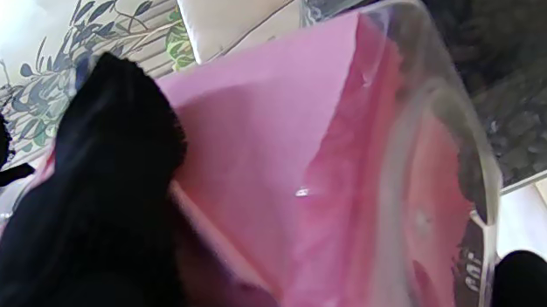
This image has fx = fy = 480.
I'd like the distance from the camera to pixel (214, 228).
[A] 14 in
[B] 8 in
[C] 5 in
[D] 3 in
[D]
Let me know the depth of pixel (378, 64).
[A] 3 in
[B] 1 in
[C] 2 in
[A]
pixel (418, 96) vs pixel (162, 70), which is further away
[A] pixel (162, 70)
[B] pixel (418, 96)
[A]
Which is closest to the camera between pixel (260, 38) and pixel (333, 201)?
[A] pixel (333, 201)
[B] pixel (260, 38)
[A]
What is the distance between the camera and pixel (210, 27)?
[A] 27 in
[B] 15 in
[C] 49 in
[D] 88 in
[A]
